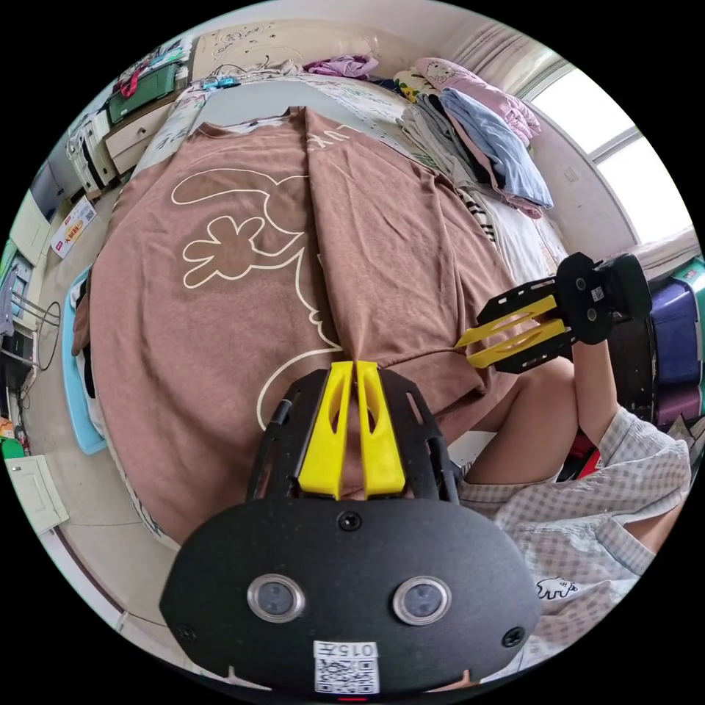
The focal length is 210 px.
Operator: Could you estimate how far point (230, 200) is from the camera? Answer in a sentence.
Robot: The picture puts point (230, 200) at a depth of 21.0 cm.
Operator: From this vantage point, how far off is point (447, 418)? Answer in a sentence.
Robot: Relative to the camera, point (447, 418) sits at a depth of 25.0 cm.
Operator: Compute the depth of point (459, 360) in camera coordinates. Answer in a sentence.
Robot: The camera is separated from point (459, 360) by 25.5 cm.
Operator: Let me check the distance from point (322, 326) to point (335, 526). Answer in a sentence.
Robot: Measured point to point, point (322, 326) and point (335, 526) are 18.8 cm apart.
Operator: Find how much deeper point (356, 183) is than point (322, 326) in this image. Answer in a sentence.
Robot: Along the optical axis, point (356, 183) is offset behind point (322, 326) by 5.4 cm.
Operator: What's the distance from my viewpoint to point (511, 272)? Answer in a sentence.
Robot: The picture puts point (511, 272) at a depth of 37.8 cm.
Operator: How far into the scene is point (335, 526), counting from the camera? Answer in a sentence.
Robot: In camera coordinates, point (335, 526) has a depth of 4.4 cm.
